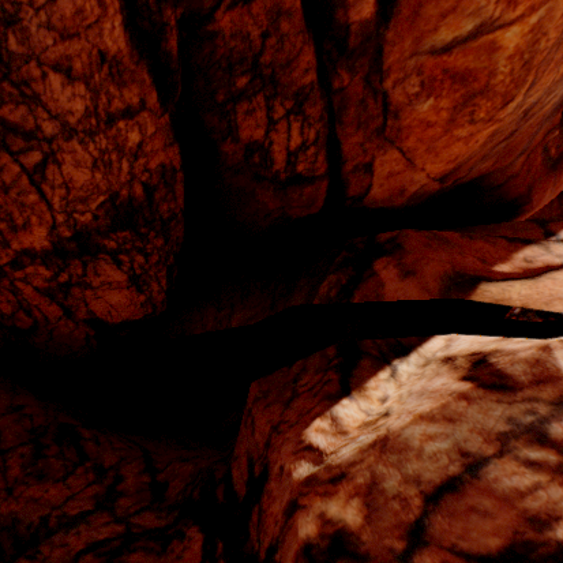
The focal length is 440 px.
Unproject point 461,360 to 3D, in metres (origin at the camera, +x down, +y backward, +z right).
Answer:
(0.83, -4.79, 1.81)

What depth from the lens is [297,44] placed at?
5906mm

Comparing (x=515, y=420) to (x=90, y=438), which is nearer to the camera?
(x=515, y=420)

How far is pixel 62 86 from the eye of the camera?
18.0 ft

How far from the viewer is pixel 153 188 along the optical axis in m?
6.44

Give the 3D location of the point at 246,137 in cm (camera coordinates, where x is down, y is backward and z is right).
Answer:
(-218, -669, -58)

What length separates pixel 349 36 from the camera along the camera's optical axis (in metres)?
6.15

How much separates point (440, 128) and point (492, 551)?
5.66 metres

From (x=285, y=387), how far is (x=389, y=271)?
9.13 feet

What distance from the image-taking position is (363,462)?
158 inches

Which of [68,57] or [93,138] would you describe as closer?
[68,57]

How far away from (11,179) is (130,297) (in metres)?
2.70

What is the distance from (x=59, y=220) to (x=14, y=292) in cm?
193

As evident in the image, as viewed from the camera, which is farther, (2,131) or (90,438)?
(90,438)

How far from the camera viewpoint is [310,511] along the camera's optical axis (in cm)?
387

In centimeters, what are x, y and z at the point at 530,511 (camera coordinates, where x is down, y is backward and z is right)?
(167, -337, 176)

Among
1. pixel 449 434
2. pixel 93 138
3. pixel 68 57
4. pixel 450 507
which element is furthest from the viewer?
pixel 93 138

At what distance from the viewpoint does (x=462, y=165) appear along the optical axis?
303 inches

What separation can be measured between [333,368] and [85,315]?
16.9ft

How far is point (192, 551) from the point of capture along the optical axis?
183 inches

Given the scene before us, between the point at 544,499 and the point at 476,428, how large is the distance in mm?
701

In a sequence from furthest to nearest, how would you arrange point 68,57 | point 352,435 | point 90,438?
point 90,438
point 68,57
point 352,435

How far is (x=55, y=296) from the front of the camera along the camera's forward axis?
7470mm
